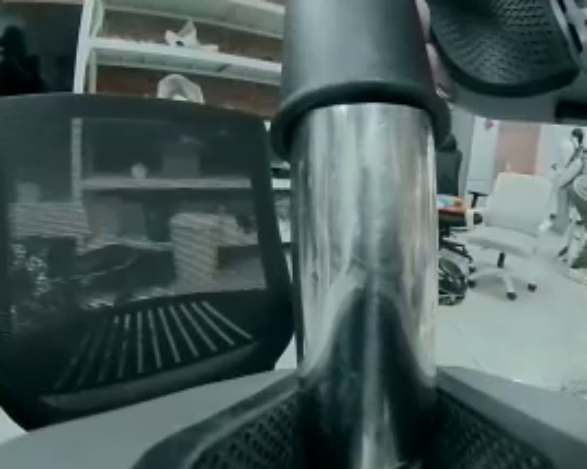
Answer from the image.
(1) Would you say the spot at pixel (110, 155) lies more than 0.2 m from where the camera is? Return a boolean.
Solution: True
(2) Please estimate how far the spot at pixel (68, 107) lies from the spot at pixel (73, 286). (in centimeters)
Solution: 27.9 cm
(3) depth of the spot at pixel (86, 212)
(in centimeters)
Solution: 49.4 cm
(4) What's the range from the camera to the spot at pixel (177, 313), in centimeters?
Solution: 56.0 cm
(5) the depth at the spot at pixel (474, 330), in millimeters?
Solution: 1764 mm
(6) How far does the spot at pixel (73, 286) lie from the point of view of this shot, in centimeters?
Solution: 46.9 cm
